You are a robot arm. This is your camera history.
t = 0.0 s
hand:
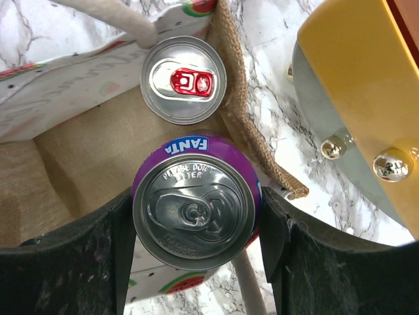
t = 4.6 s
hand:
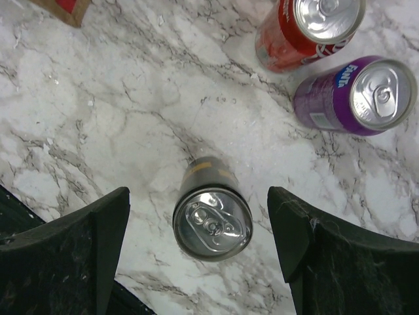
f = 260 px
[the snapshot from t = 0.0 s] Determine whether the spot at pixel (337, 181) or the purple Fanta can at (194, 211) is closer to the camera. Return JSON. {"result": "purple Fanta can at (194, 211)"}
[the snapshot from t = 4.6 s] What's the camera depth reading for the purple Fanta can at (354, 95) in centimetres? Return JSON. {"result_cm": 19.8}
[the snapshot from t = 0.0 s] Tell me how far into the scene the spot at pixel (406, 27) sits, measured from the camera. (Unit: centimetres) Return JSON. {"result_cm": 12.0}
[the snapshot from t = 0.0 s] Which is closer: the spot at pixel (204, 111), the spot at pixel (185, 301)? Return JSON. {"result": "spot at pixel (204, 111)"}
